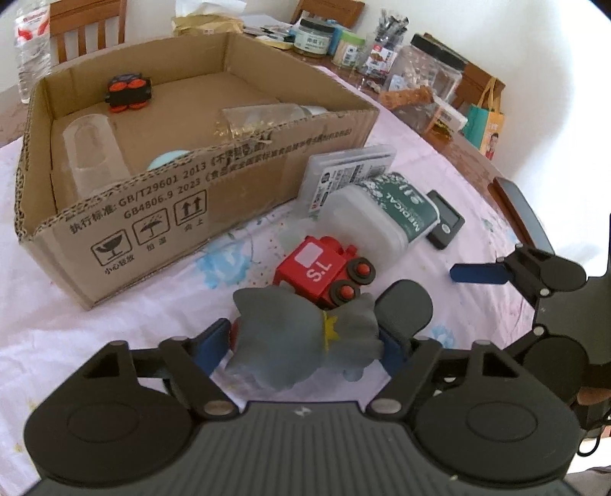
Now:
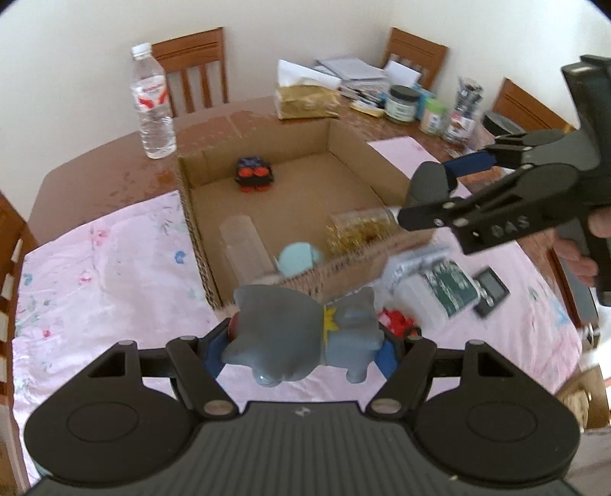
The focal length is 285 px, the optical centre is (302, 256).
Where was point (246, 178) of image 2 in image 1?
[118, 92]
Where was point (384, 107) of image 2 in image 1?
[293, 40]
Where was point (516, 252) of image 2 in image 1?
[458, 179]
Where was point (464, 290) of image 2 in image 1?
[419, 206]
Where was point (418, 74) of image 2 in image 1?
hidden
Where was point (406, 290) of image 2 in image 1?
[340, 204]
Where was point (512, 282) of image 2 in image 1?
[463, 209]
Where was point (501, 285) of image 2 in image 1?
[452, 211]
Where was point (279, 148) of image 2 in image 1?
[163, 64]
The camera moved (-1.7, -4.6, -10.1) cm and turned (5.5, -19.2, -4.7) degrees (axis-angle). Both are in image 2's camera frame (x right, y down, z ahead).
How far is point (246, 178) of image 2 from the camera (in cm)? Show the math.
Match in image 1: (118, 92)
Lens distortion: too large to triangulate
Depth ≈ 36.4 cm
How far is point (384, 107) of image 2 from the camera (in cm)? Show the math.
Match in image 1: (293, 40)
Lens distortion: too large to triangulate
Depth ≈ 59.5 cm
